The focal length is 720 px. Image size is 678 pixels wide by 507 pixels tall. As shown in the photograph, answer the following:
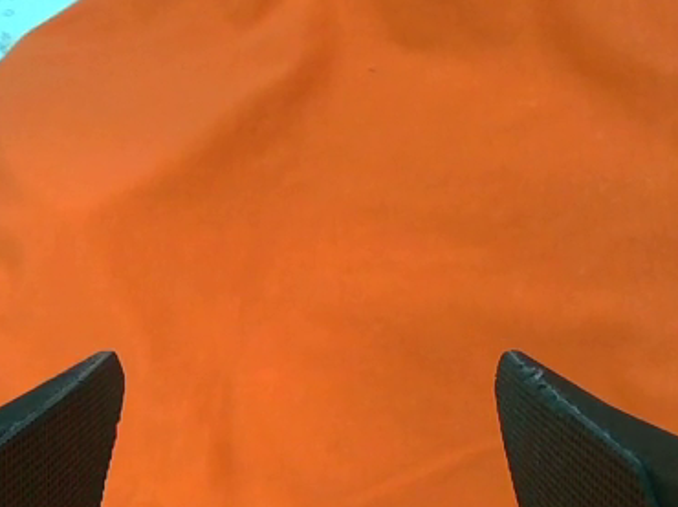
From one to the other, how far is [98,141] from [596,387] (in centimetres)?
23.3

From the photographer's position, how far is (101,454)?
0.432 ft

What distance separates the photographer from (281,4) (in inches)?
13.00

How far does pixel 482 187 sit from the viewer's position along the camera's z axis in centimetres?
27.0

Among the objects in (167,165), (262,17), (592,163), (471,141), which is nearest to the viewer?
(592,163)

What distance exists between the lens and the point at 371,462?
25.2 cm

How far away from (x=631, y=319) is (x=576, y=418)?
0.142 meters

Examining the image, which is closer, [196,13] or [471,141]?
[471,141]

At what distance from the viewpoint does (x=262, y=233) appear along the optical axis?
29.3 centimetres

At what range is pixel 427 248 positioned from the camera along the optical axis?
0.887 feet

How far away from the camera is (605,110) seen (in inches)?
10.18

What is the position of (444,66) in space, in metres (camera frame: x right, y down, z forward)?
(0.042, -0.075, 0.293)

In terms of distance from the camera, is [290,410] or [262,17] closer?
[290,410]

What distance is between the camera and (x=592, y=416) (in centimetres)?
10.7

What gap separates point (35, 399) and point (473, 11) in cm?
23.4

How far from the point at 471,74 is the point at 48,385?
21.6 centimetres

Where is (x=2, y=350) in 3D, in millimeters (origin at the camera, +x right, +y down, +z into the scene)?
(-143, 41, 298)

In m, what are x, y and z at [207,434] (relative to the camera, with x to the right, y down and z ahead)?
(-0.050, 0.069, 0.271)

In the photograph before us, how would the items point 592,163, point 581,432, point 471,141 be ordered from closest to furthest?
1. point 581,432
2. point 592,163
3. point 471,141

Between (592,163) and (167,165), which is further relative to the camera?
(167,165)

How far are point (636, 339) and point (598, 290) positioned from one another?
2.0cm

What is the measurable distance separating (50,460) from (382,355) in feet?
0.549

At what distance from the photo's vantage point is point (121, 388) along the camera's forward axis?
0.491ft
